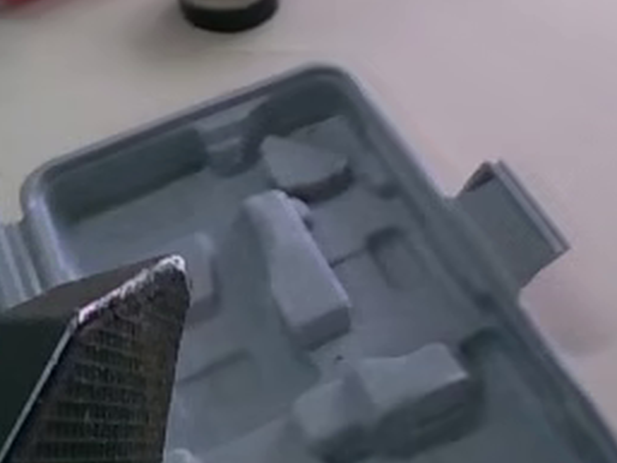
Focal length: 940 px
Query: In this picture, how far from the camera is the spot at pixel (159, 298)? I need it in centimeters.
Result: 9.6 centimeters
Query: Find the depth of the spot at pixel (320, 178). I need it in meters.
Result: 0.321 meters
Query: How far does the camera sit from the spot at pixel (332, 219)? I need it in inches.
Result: 12.3 inches
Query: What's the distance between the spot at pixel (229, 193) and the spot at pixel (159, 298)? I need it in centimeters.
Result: 23.2 centimeters
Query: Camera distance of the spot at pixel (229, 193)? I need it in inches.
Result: 12.9 inches
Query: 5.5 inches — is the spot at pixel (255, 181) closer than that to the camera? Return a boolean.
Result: false
